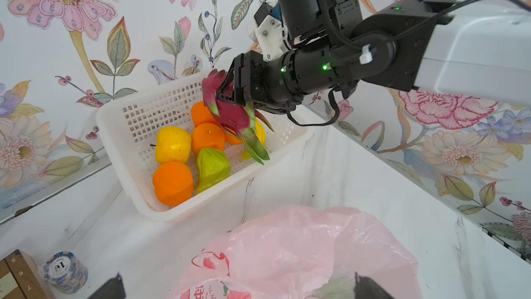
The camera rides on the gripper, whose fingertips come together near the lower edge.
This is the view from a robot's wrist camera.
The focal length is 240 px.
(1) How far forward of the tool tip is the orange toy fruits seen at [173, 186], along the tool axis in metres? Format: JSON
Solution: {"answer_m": 0.276}
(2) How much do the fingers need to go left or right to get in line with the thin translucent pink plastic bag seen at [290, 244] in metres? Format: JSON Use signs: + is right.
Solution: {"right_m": 0.060}
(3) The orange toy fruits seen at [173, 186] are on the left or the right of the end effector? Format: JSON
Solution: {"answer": "left"}
